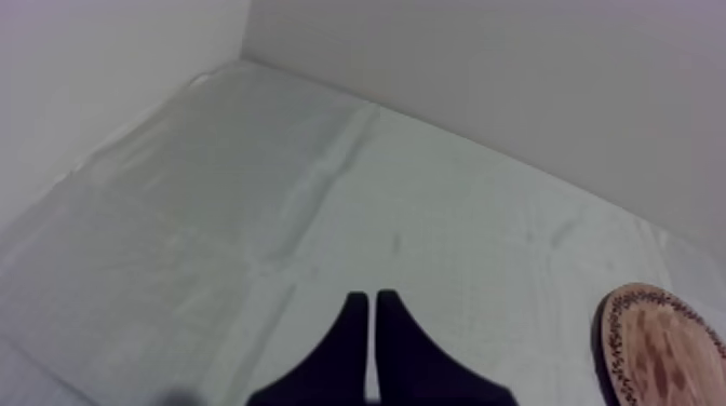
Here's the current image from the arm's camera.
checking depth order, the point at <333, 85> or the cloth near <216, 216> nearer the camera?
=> the cloth near <216, 216>
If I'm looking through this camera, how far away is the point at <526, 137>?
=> about 57.1 centimetres
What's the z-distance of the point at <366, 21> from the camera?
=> about 55.4 centimetres
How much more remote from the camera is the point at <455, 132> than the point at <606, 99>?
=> about 9.9 centimetres
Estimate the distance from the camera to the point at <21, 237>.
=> about 30.1 centimetres
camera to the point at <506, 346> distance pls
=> about 33.2 centimetres
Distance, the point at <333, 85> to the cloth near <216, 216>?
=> about 31.9 centimetres
